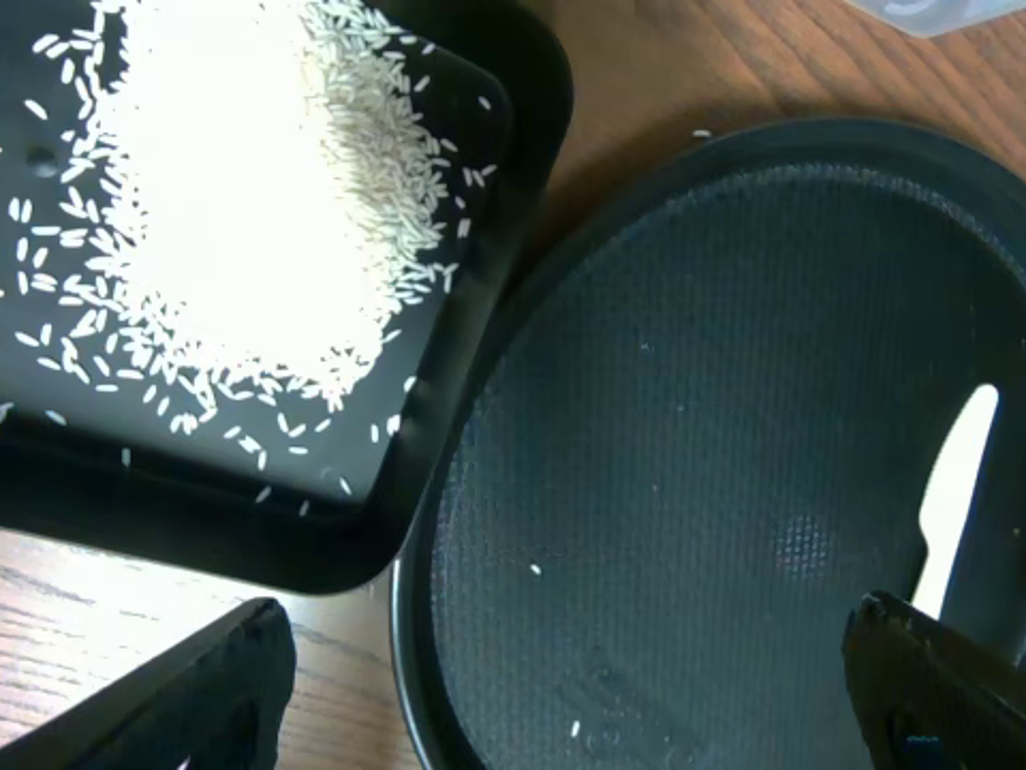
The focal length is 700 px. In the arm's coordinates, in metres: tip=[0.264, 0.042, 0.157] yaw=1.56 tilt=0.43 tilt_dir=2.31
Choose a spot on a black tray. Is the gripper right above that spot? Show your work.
Black tray: pixel (33, 478)
Spot straight below the gripper: (425, 403)
Offset right in the picture ≈ -0.119 m
Offset up in the picture ≈ -0.016 m
Picture right, in the arm's axes = (cos(yaw), sin(yaw)) = (cos(1.56), sin(1.56)) = (0.011, 1.000)
Picture up, in the arm's axes = (-sin(yaw), cos(yaw)) = (-1.000, 0.011)
Move = offset right · picture right + offset up · picture up = -0.119 · (0.011, 1.000) + (-0.016) · (-1.000, 0.011) = (0.015, -0.119) m
Goal = tip + move = (0.264, 0.042) + (0.015, -0.119) = (0.279, -0.077) m
Distance to move = √(0.015² + (-0.119)²) = 0.120 m
Lined up (within 0.02 m)? 0.120 ≥ 0.02, so no
